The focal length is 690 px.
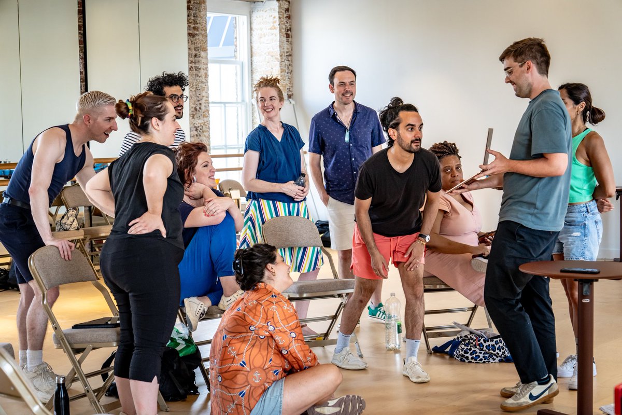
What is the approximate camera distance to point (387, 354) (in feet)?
14.3

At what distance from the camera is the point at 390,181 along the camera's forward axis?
383 cm

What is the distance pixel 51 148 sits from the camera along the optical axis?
3562 millimetres

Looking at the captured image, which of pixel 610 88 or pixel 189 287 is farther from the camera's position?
pixel 610 88

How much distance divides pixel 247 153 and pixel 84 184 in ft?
3.66

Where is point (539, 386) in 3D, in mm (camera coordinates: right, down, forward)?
(1102, 860, 3301)

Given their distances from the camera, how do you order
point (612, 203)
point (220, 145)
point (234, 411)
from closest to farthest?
1. point (234, 411)
2. point (612, 203)
3. point (220, 145)

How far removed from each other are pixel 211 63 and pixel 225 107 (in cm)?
75

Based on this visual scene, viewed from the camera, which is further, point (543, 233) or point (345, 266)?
point (345, 266)

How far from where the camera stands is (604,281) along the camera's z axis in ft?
21.8

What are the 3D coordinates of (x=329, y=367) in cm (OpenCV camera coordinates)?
(8, 67, 287)

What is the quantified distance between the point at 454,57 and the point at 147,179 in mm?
6609

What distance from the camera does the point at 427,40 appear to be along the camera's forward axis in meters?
9.05

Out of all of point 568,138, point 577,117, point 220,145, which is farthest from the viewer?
point 220,145

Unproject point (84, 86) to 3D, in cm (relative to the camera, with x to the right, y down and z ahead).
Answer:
(-292, -155, 883)

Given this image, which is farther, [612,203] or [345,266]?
[612,203]

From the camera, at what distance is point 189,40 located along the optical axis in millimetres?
10414

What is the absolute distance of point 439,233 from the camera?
4.43 meters

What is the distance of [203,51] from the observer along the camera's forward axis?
414 inches

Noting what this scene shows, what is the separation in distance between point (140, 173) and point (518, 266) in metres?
1.79

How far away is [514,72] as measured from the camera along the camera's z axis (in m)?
3.24

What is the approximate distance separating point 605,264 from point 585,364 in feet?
1.44

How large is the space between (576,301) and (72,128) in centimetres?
295
